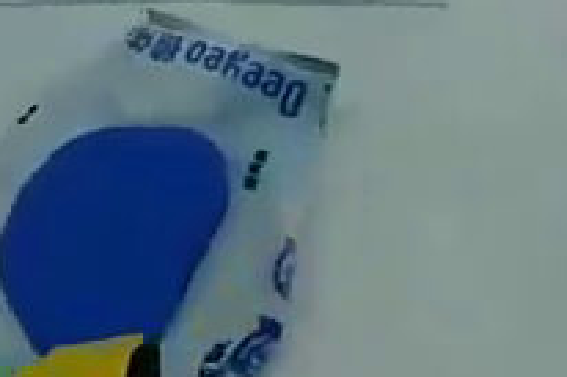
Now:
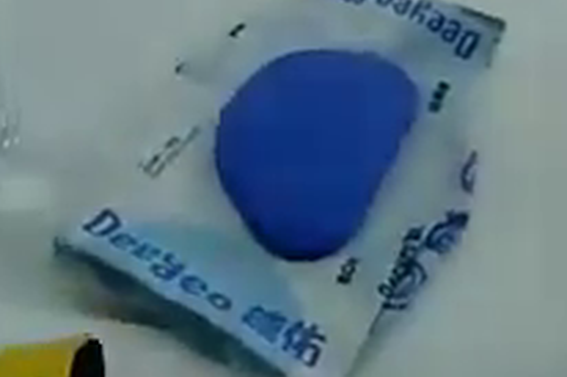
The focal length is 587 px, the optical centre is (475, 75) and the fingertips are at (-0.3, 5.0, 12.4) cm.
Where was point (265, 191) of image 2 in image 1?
[50, 311]
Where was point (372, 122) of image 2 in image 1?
[176, 211]
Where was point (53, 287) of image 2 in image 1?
out of view
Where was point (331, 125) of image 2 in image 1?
[126, 221]
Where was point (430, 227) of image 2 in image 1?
[238, 341]
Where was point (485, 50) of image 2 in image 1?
[316, 102]
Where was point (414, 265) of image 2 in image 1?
out of view
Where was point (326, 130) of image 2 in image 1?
[120, 229]
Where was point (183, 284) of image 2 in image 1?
out of view
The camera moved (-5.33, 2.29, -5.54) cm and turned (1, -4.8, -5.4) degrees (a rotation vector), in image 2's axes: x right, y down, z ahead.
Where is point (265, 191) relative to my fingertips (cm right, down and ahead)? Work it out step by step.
In image 1: (50, 311)
Lens distortion: too large to triangulate
Estimated depth ~ 20.7 cm
Right of the camera ~ -7.9 cm
Down from the camera ~ 4.4 cm
Offset = (right, down, depth) - fingertips = (-7.9, 4.4, 20.7) - (-0.3, 5.0, 12.4) = (-7.6, -0.6, 8.3) cm
Is that point where the fingertips would close? no
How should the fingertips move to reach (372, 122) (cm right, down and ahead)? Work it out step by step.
In image 1: (176, 211)
Lens distortion: too large to triangulate
Estimated depth ~ 24.2 cm
Right of the camera = (x - centre x) * depth / focal length = (372 - 475) * 24.2 / 587 = -4.2 cm
Down from the camera = (y - centre y) * depth / focal length = (122 - 75) * 24.2 / 587 = 1.9 cm
Offset = (right, down, depth) - fingertips = (-4.2, 1.9, 24.2) - (-0.3, 5.0, 12.4) = (-3.9, -3.1, 11.8) cm
Is that point where the fingertips would close? no
